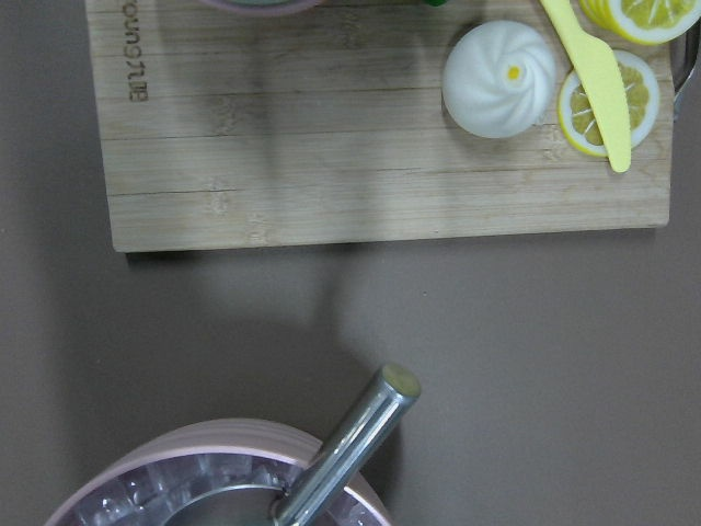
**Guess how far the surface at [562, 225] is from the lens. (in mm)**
297 mm

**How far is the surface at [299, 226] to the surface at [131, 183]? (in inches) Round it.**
4 in

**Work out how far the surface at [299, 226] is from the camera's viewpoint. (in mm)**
291 mm

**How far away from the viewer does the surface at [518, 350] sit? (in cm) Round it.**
32 cm

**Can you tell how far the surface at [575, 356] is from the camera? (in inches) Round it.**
13 in

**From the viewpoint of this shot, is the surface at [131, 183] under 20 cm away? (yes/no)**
No

